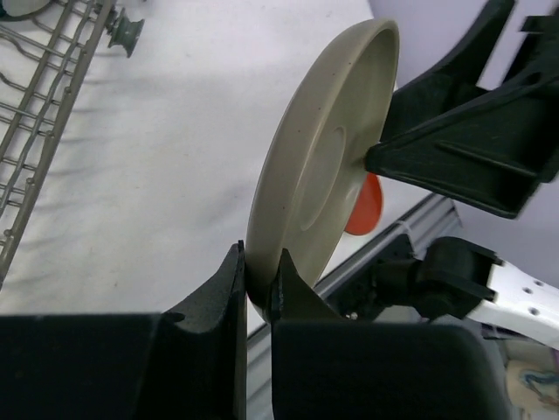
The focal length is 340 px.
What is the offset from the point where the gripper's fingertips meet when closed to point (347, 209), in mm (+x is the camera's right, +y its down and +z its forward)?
(51, -19, 75)

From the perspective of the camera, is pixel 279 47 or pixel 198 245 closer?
pixel 198 245

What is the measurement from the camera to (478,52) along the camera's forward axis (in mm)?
217

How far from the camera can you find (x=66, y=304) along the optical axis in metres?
0.26

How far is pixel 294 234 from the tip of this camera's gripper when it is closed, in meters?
0.03

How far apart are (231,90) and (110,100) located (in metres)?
0.13

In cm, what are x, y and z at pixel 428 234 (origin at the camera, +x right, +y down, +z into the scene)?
(26.5, 4.0, 60.1)

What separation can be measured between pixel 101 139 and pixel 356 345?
1.042 ft

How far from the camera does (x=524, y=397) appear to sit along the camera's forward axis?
27.64 inches

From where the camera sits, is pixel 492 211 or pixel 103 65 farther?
pixel 103 65

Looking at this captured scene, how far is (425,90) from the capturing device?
0.741ft

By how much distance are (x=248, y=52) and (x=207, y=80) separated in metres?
0.07

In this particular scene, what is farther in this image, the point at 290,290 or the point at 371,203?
the point at 371,203

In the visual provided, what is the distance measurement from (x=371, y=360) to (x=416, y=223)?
1.957 feet

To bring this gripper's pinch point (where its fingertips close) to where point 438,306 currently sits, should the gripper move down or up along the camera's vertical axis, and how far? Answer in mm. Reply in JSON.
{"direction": "down", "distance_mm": 90}

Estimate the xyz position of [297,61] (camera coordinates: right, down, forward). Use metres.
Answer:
(0.026, -0.202, 0.457)

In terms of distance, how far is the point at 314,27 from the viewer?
19.19 inches

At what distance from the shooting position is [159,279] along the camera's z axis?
1.017 feet

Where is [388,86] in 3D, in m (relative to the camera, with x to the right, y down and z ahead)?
(0.061, -0.070, 0.188)

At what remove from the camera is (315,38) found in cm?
48.7

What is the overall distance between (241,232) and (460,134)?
246 millimetres

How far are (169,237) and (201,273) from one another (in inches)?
1.87

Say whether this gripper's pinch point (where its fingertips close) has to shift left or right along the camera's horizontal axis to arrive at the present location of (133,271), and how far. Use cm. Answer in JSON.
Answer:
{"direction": "left", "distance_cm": 12.1}

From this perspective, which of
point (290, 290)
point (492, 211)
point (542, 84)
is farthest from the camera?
point (492, 211)

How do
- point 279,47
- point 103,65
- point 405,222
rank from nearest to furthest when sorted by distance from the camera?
point 103,65 → point 279,47 → point 405,222

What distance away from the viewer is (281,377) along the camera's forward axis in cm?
3.0

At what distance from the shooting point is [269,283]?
0.10m
